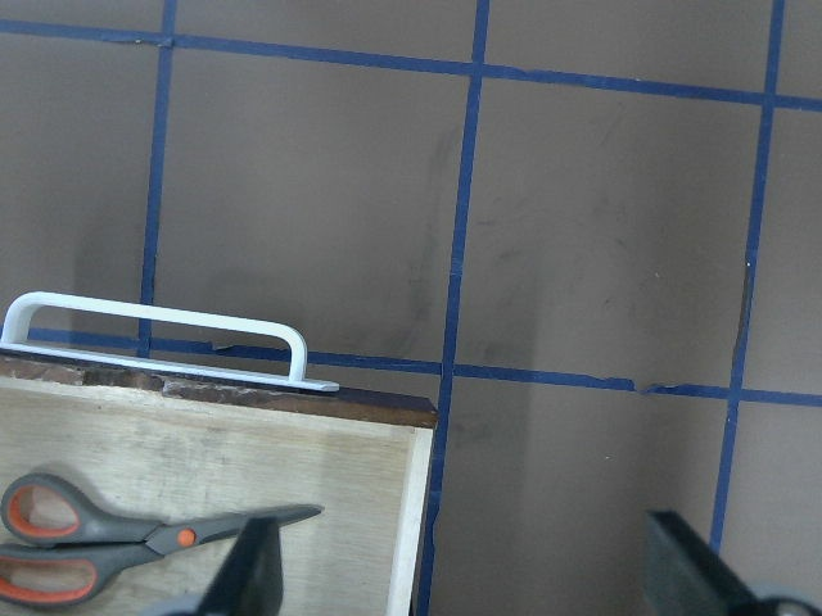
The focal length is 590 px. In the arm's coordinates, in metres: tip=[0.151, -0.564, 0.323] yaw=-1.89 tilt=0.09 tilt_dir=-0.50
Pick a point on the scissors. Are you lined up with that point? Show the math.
Scissors: pixel (86, 544)
Going straight down, the gripper lands at: (433, 420)
Gap right in the image ≈ -0.207 m
Gap up in the image ≈ -0.082 m
Image right, in the arm's axes = (cos(yaw), sin(yaw)) = (cos(-1.89), sin(-1.89)) = (-0.314, -0.949)
Image up, in the arm's axes = (-sin(yaw), cos(yaw)) = (0.949, -0.314)
Move = gap right × image right + gap up × image up = -0.207 × (-0.314, -0.949) + (-0.082) × (0.949, -0.314) = (-0.013, 0.222) m
New position = tip + move = (0.151, -0.564) + (-0.013, 0.222) = (0.138, -0.342) m
Length of the move = √((-0.013)² + 0.222²) = 0.222 m
Lined up (within 0.02 m)? 0.222 ≥ 0.02, so no
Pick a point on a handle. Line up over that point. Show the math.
Handle: pixel (27, 304)
Going straight down, the gripper lands at: (433, 420)
Gap right in the image ≈ -0.223 m
Gap up in the image ≈ 0.063 m
Image right, in the arm's axes = (cos(yaw), sin(yaw)) = (cos(-1.89), sin(-1.89)) = (-0.314, -0.949)
Image up, in the arm's axes = (-sin(yaw), cos(yaw)) = (0.949, -0.314)
Move = gap right × image right + gap up × image up = -0.223 × (-0.314, -0.949) + 0.063 × (0.949, -0.314) = (0.130, 0.192) m
New position = tip + move = (0.151, -0.564) + (0.130, 0.192) = (0.281, -0.372) m
Length of the move = √(0.130² + 0.192²) = 0.232 m
Already lined up (within 0.02 m)? 0.232 ≥ 0.02, so no
